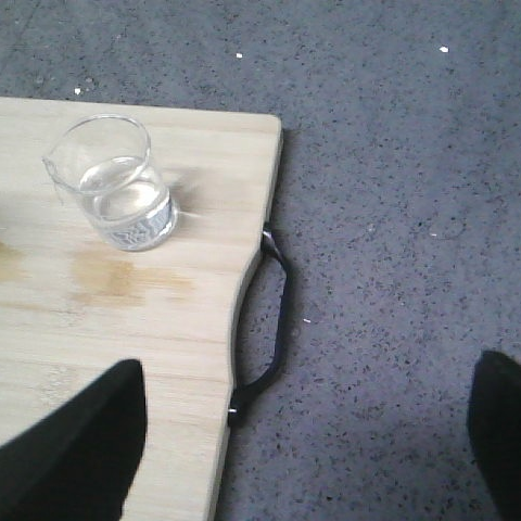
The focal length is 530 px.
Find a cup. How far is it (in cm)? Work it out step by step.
Pixel: (113, 190)
Edges: (73, 125), (169, 234)
Apparent span = √((169 - 73)² + (234 - 125)²) = 145 px
Physical span ≈ 7.2 cm
Distance = focal length · physical span / apparent span = 530 · 7.2 / 145 = 26.3 cm
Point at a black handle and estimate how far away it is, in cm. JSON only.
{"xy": [243, 395], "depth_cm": 25.9}
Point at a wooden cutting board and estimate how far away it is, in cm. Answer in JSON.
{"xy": [61, 304], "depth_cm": 28.2}
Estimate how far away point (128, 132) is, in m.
0.271
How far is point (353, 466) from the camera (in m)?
0.256
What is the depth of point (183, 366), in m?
0.263
